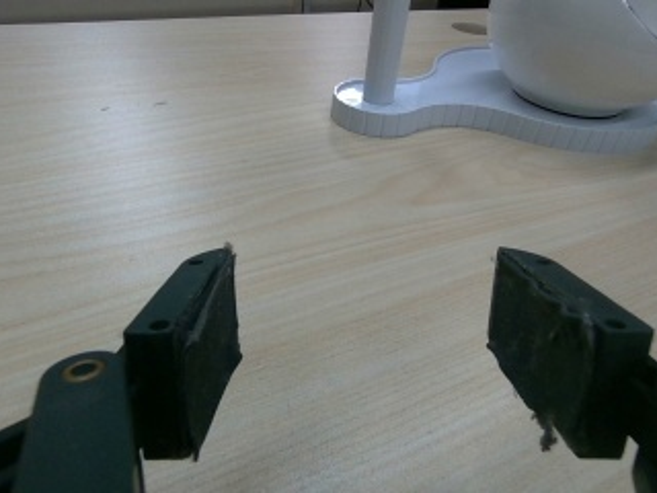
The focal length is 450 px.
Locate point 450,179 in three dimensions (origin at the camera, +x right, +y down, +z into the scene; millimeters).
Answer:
(66, -36, 242)

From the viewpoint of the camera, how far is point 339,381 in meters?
0.14

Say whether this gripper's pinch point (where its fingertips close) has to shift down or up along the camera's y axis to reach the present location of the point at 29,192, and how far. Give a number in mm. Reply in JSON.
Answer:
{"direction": "up", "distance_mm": 32}

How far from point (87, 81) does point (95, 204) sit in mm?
149

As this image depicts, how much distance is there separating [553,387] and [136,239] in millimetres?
159

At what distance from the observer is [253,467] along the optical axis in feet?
0.39

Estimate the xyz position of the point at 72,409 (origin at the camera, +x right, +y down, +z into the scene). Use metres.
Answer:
(-0.033, 0.021, 0.057)

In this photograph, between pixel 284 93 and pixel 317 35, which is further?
pixel 317 35

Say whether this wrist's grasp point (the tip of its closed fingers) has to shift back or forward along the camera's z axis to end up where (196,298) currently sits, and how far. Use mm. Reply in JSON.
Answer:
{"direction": "back", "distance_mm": 37}

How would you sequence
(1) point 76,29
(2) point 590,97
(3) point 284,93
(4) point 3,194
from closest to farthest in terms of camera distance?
(4) point 3,194 → (2) point 590,97 → (3) point 284,93 → (1) point 76,29

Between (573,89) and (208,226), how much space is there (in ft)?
0.74

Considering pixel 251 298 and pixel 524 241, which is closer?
pixel 251 298

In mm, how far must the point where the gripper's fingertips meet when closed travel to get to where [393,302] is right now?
58

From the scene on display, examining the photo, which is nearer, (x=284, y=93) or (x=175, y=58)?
(x=284, y=93)

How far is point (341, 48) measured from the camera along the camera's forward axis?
404 millimetres

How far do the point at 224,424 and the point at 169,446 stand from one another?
0.06m

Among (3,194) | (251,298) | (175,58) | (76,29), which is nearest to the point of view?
(251,298)

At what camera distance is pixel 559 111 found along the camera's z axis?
290mm

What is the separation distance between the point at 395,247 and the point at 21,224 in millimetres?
156

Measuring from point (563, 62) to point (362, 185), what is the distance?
0.466 ft

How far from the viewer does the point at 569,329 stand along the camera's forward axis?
0.240 feet

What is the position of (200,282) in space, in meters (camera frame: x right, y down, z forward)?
(-0.023, 0.007, 0.081)

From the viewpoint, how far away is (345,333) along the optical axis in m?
0.15

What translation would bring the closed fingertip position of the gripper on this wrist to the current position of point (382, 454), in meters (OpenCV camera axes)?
(0.005, 0.050, 0.010)

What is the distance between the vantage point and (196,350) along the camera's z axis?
0.236 feet

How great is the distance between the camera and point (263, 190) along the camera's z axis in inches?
8.57

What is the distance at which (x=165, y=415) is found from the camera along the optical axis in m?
0.07
